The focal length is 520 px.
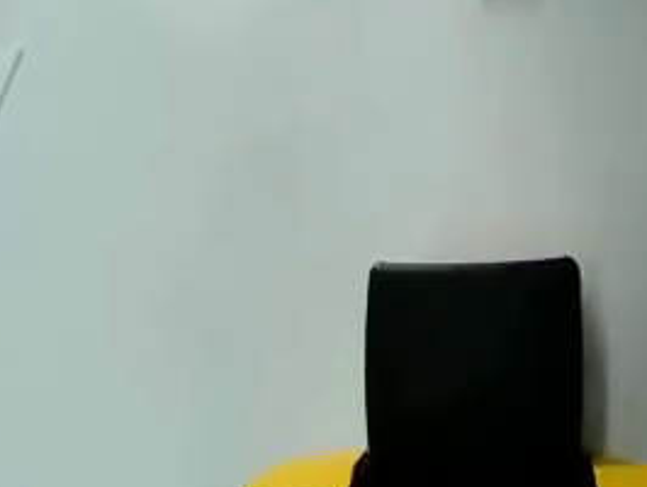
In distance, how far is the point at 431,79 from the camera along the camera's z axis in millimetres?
163

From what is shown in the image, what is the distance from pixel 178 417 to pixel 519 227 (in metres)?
0.129

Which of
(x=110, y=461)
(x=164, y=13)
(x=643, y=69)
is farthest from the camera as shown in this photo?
(x=164, y=13)

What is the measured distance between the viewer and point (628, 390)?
11.4cm

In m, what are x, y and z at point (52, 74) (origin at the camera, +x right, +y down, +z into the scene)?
(-0.172, -0.094, 0.272)

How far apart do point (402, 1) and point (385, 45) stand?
22 millimetres

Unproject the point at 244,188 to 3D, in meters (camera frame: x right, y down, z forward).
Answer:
(-0.028, -0.019, 0.181)

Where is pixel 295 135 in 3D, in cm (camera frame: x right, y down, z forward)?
(-1.1, -3.7, 17.9)

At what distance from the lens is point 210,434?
0.162 metres

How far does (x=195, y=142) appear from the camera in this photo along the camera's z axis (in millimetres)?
198

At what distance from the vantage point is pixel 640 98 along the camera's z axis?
13.1 centimetres

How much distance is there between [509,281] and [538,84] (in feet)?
0.253

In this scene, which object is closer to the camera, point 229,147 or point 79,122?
point 229,147

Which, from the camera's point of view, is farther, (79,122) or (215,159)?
(79,122)

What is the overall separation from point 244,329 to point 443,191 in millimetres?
78

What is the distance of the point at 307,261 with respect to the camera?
163 millimetres

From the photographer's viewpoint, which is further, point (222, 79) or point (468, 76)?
point (222, 79)

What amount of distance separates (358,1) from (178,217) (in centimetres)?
10.8

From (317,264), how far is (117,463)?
11.3cm

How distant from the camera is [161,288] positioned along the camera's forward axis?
0.186 m

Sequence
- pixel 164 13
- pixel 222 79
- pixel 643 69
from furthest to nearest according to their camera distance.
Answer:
pixel 164 13 → pixel 222 79 → pixel 643 69

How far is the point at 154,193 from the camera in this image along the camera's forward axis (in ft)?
0.657

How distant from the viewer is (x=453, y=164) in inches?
5.96
